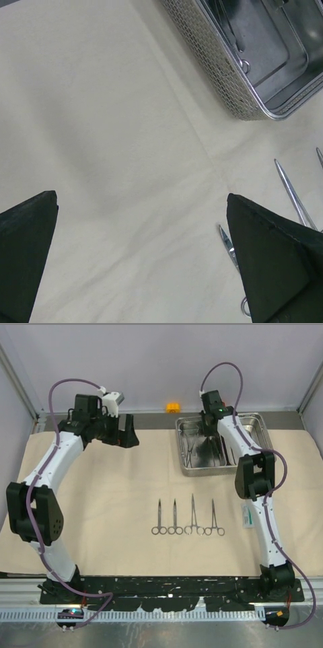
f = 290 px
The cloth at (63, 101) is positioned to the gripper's left.
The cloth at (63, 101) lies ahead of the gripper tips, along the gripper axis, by 17.0 centimetres.
